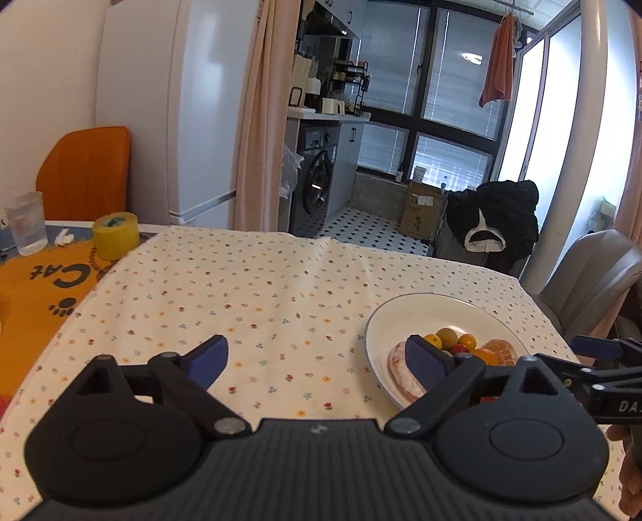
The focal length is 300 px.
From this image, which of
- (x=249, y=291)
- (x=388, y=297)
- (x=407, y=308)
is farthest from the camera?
(x=388, y=297)

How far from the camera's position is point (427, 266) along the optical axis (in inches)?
20.11

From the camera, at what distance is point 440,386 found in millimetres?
74

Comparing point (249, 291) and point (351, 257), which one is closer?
point (249, 291)

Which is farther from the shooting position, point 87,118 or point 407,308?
point 87,118

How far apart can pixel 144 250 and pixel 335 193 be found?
212.4cm

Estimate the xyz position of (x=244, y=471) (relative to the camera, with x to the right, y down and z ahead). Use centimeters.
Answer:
(-1.4, 3.8, 4.5)

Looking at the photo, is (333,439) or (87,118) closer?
(333,439)

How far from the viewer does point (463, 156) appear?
7.848 feet

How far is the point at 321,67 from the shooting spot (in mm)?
2347

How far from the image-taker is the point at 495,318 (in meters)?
0.331

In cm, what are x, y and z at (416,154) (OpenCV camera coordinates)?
(92.9, -106.5, 257.0)

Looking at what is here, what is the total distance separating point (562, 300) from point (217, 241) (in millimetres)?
1297

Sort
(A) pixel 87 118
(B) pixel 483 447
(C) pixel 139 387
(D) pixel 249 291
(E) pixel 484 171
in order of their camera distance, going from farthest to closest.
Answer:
(E) pixel 484 171 → (A) pixel 87 118 → (D) pixel 249 291 → (C) pixel 139 387 → (B) pixel 483 447

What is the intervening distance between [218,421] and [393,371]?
24.3 centimetres

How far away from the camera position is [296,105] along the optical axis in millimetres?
1562

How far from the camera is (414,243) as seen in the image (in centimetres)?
239.0

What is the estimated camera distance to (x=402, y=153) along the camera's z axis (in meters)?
2.607

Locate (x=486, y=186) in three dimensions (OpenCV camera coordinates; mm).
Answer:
(732, -351, 1114)

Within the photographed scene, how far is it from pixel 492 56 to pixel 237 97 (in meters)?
1.840

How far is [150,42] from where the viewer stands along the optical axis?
2.099 ft

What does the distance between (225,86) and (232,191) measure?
1.425ft

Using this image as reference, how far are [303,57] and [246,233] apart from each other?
138.4 centimetres
